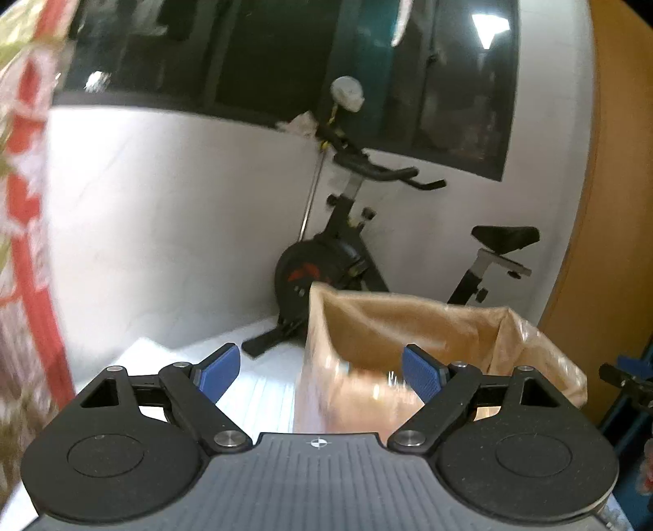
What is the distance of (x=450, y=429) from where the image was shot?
6.4 centimetres

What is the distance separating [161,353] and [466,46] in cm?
165.5

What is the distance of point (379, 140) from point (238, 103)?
72.3 centimetres

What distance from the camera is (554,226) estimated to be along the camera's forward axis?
904 mm

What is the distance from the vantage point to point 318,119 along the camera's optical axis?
4.941 ft

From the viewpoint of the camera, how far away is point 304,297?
1335mm

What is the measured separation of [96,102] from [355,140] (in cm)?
121.3

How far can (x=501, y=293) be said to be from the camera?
1.06 metres

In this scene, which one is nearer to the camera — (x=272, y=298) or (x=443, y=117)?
(x=443, y=117)

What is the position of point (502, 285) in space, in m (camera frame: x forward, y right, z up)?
(1.059, 0.712, -0.051)

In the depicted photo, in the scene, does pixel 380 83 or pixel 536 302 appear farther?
pixel 380 83

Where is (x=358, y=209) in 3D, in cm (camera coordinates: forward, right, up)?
(119.6, 14.2, 25.3)

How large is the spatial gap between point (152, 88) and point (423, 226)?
123.9 cm

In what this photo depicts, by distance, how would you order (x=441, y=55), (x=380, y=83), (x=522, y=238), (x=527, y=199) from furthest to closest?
(x=380, y=83), (x=441, y=55), (x=527, y=199), (x=522, y=238)

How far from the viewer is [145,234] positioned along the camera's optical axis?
950mm

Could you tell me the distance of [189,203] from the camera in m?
1.06

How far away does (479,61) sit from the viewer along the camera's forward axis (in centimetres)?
100.0

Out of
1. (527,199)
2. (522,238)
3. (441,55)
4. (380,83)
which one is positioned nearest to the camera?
(522,238)

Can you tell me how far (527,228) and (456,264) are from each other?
461mm

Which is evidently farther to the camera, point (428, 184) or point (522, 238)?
point (428, 184)

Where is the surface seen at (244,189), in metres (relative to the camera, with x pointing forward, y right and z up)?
(1.236, -0.332, 0.355)

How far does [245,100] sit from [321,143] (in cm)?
46.7

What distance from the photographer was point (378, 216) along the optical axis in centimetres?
139.1
